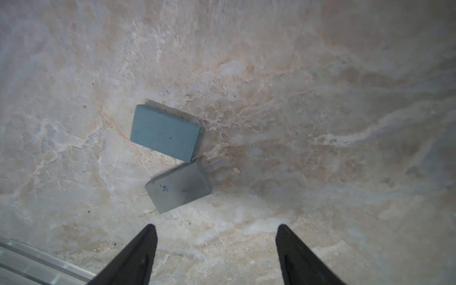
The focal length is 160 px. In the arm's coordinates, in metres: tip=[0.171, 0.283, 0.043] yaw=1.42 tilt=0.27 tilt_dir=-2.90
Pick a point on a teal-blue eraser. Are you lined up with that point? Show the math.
Teal-blue eraser: pixel (165, 132)
Going straight down, the gripper lands at: (223, 202)
Error right in the image: about -0.038 m
Error up in the image: about 0.053 m
Image right, in the arm's axes = (cos(yaw), sin(yaw)) = (cos(1.42), sin(1.42)) = (0.150, 0.989)
Image up, in the arm's axes = (-sin(yaw), cos(yaw)) = (-0.989, 0.150)
Move = error right * image right + error up * image up = -0.038 * (0.150, 0.989) + 0.053 * (-0.989, 0.150) = (-0.058, -0.030) m
Goal = tip + move = (0.171, 0.283) + (-0.058, -0.030) = (0.113, 0.253) m
Length of the move = sqrt((-0.058)^2 + (-0.030)^2) = 0.065 m
Lined up (within 0.02 m)? 0.065 >= 0.02, so no
